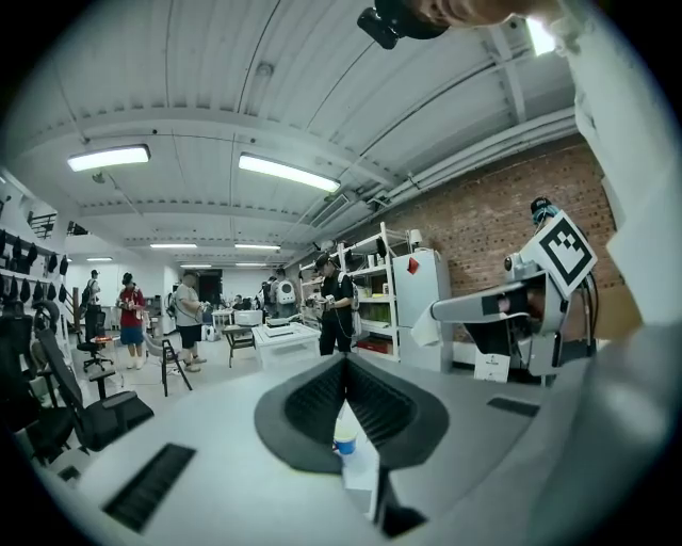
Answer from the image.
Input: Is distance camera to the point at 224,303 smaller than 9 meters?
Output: yes
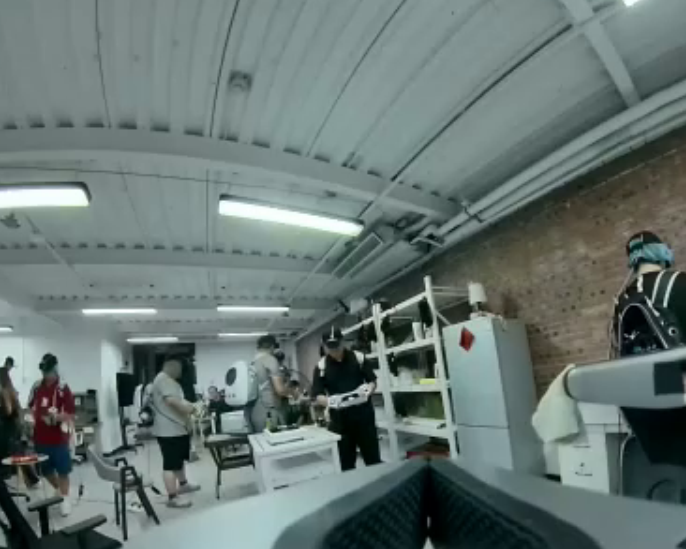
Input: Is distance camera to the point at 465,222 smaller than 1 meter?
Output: no
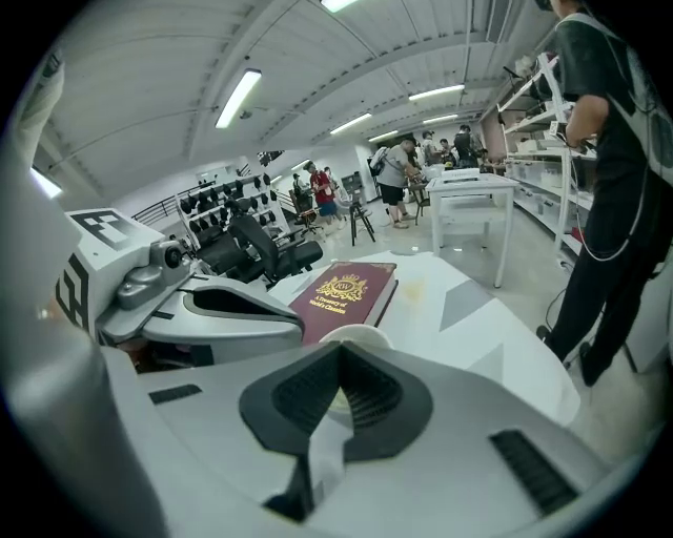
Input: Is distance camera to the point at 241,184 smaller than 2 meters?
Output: no
